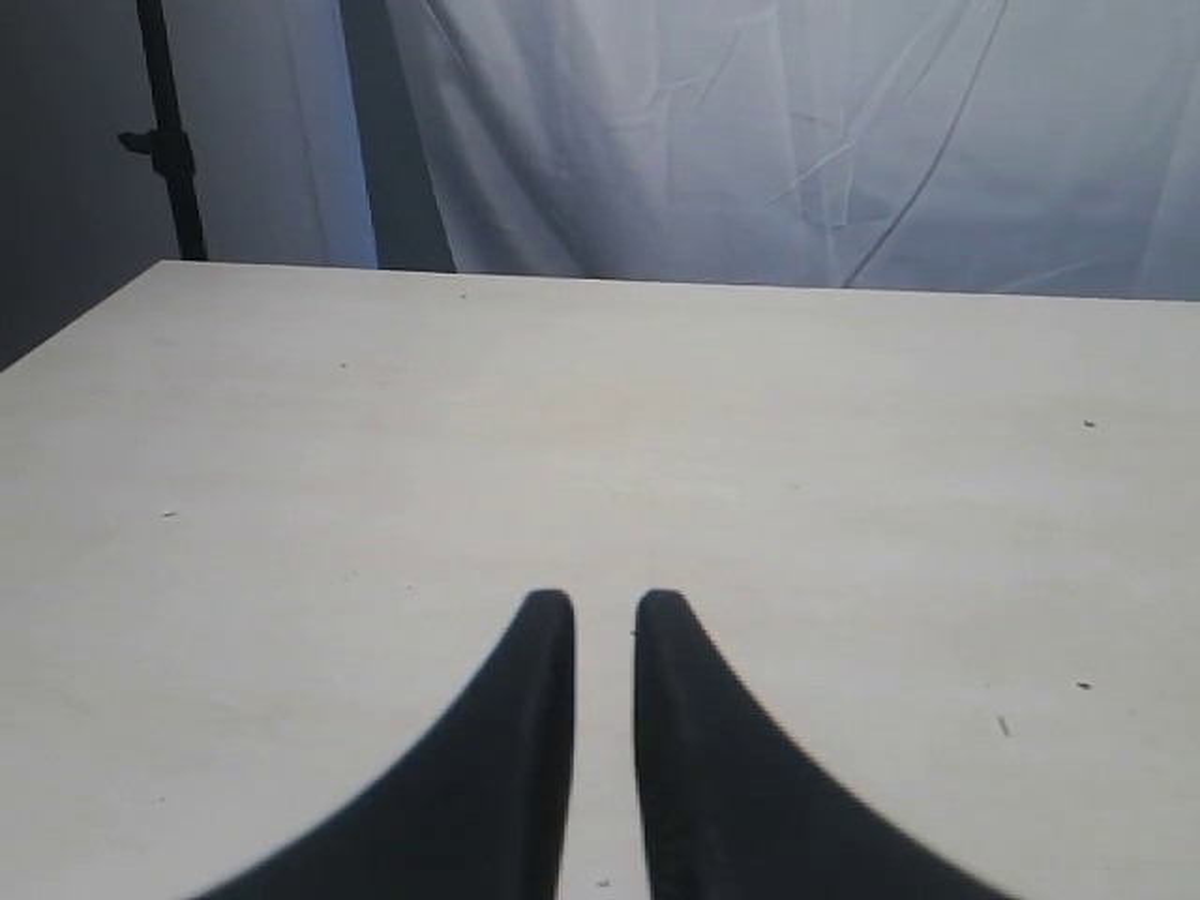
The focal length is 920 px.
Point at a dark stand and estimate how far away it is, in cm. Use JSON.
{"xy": [169, 130], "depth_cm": 73.7}
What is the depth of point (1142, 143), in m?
0.739
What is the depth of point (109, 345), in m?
0.603
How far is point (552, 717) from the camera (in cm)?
8.9
